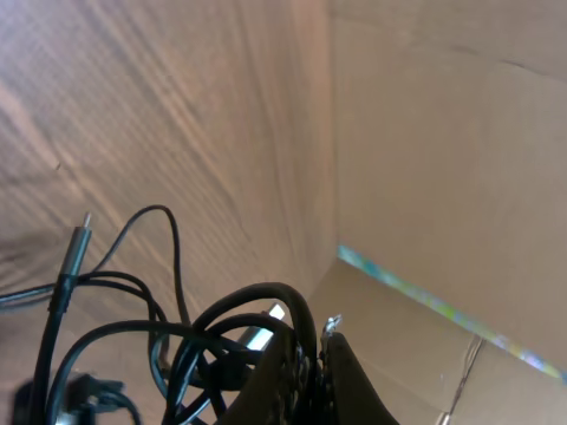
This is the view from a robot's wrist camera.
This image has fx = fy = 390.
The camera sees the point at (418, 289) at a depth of 100.4 centimeters.
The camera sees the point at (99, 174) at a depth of 33.7 centimeters.
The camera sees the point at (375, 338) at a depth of 99.6 centimeters.
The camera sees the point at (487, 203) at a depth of 61.2 centimeters.
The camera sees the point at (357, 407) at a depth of 5.8 centimeters.
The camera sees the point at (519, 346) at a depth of 90.2 centimeters.
